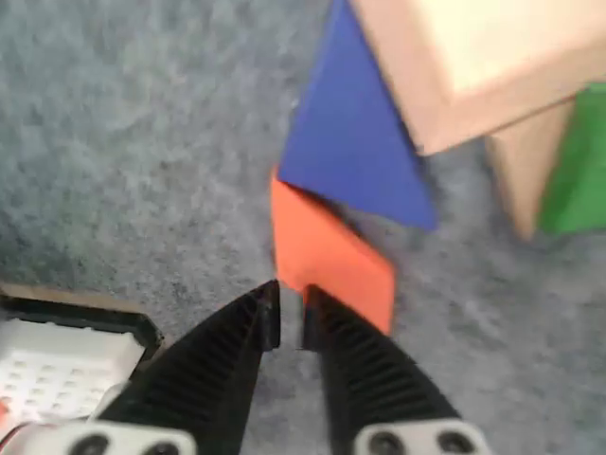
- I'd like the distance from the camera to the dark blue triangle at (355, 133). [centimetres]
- The depth is 11.7 cm.
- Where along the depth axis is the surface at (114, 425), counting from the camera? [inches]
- Around 3.0 in.
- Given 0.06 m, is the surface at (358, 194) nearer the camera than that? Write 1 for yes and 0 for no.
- 0
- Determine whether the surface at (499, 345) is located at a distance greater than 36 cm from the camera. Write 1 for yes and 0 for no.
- 0
